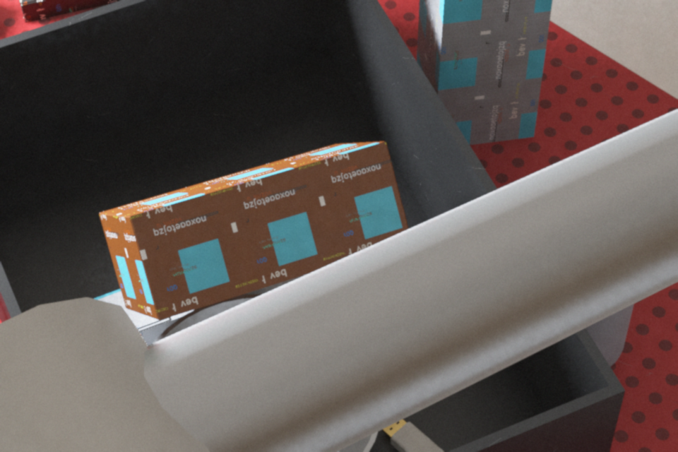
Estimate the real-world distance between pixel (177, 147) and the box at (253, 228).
Around 0.24 m.
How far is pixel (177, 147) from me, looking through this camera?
Its depth is about 1.23 m.
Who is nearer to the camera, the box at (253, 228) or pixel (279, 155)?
The box at (253, 228) is the nearer one.
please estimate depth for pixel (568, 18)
It's roughly 2.55 m from the lens.
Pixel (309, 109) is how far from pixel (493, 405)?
Somewhere around 0.27 m.
